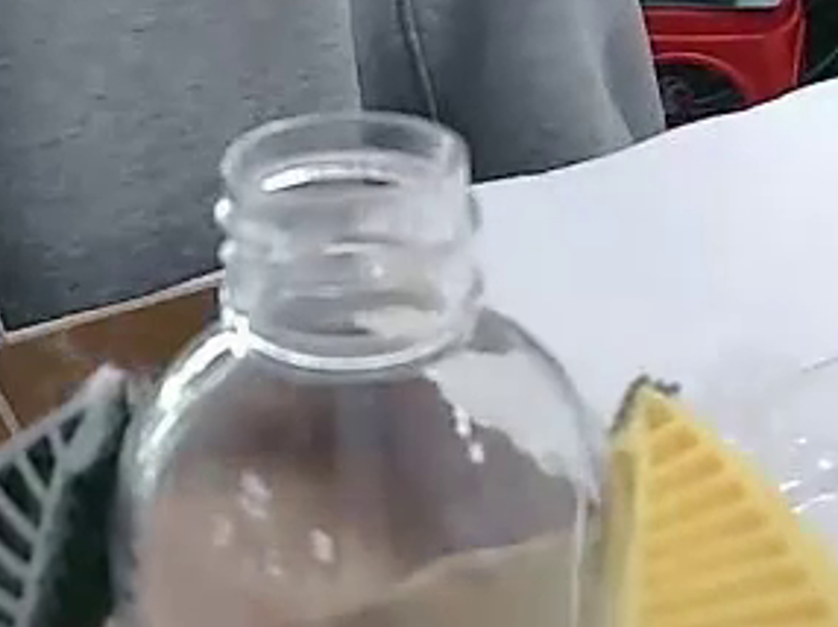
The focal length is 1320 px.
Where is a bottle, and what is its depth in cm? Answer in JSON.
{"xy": [356, 534], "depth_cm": 10.5}
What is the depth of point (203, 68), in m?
0.55
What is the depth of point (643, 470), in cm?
10.7
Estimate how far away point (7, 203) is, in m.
0.55
